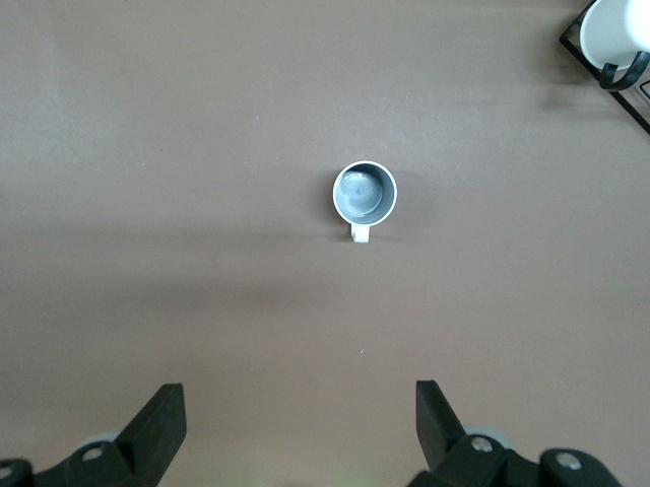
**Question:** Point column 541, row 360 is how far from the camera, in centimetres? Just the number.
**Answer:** 64.2

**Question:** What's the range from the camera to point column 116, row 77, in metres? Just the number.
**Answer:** 0.565

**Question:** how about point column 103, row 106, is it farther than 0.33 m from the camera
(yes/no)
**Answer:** yes

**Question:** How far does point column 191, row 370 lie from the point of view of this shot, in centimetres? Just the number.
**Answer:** 64.7

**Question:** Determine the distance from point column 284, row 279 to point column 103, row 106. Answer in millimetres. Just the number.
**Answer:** 372

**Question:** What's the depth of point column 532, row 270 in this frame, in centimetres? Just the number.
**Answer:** 61.5

